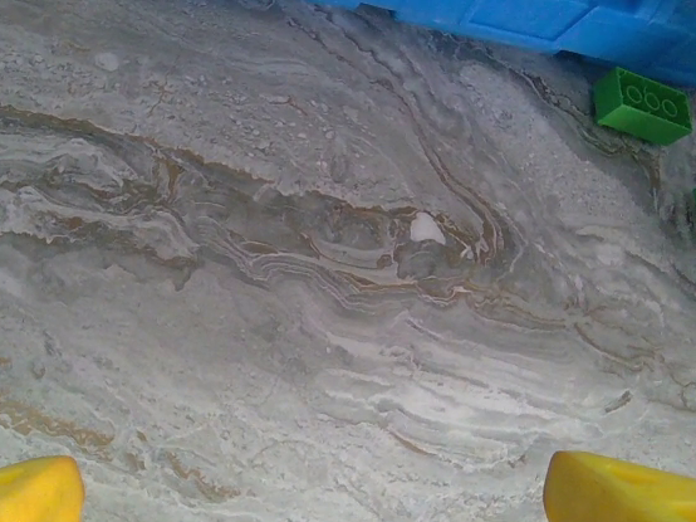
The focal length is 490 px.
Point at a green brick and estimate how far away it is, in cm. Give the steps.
Pixel: (633, 105)
Endpoints: (634, 134), (652, 81)
Size in the image = sqrt((652 - 634)**2 + (134 - 81)**2) = 56 px
Real size ~ 3.8 cm
Distance from the camera = focal length * real size / size in the image = 490 * 3.8 / 56 = 33.2 cm
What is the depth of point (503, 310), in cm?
26.8
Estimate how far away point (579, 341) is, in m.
0.280
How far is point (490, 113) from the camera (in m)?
0.306
